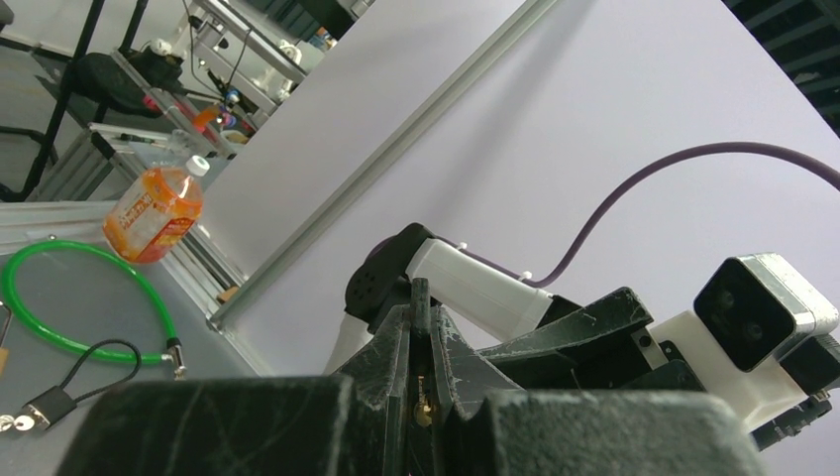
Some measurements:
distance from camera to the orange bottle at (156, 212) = 65.4 cm
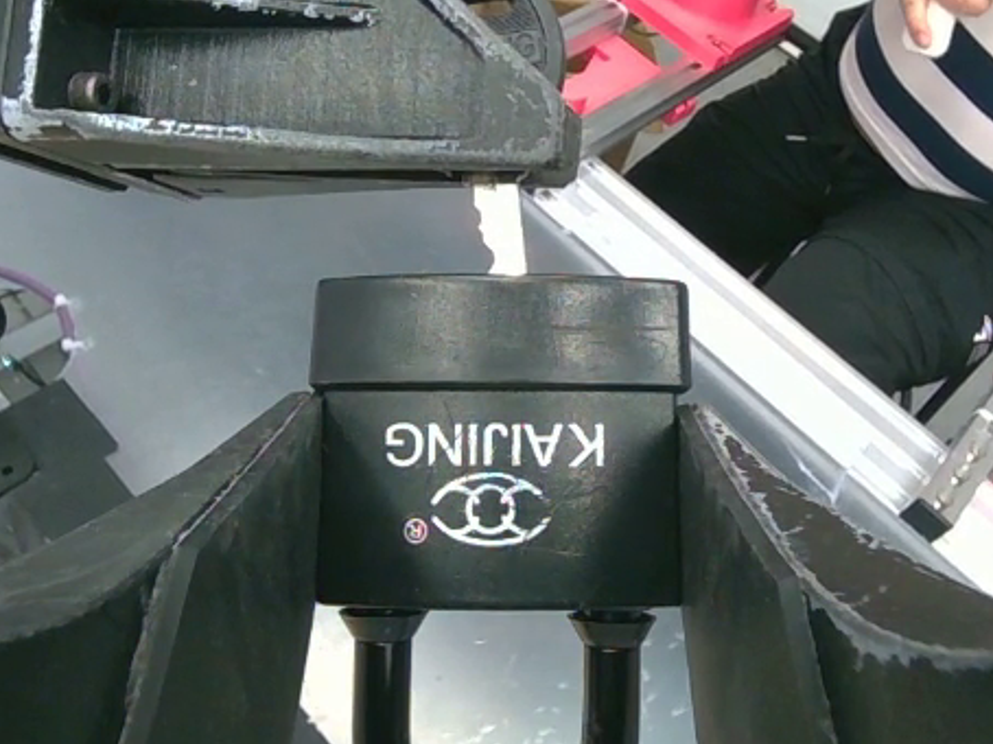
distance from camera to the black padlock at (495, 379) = 12.9 cm
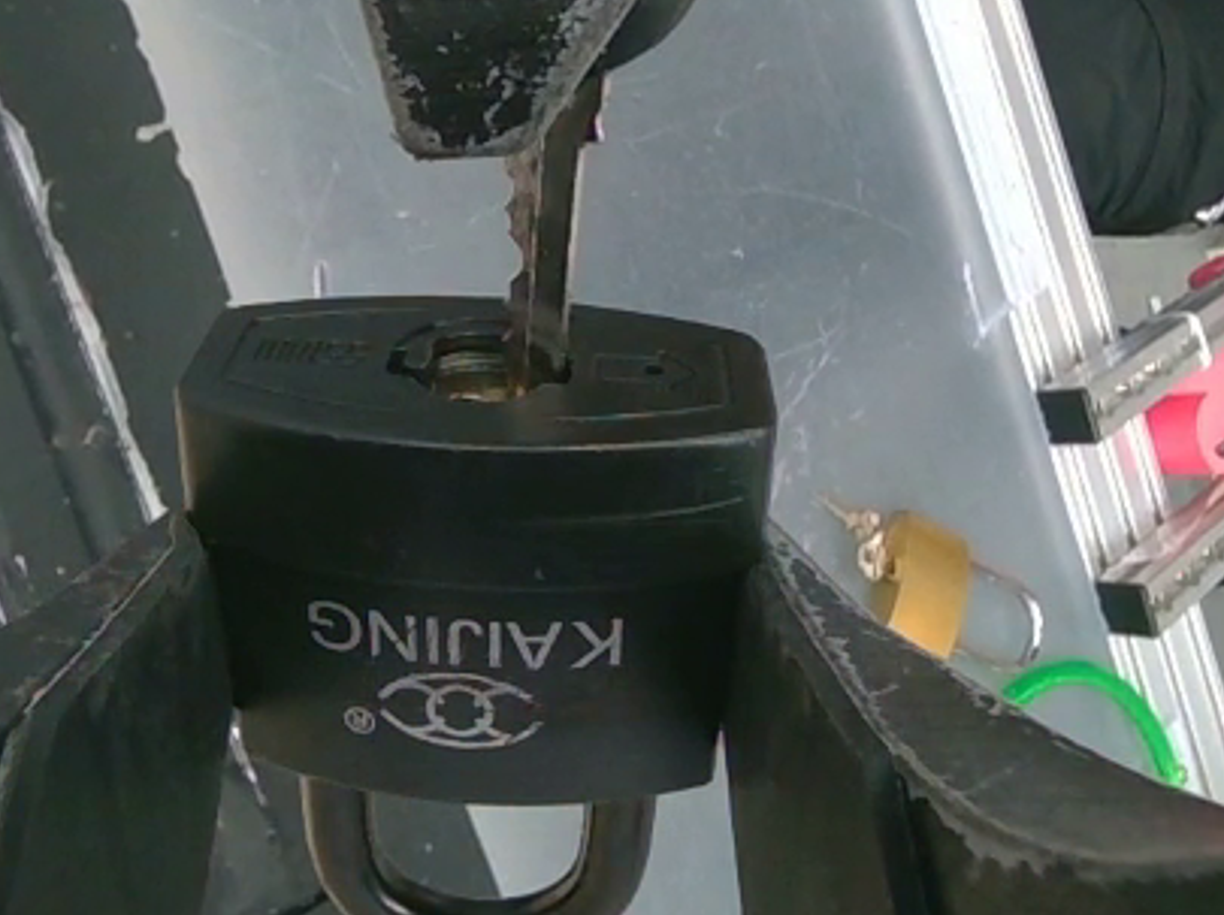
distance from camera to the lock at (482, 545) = 11.9 cm
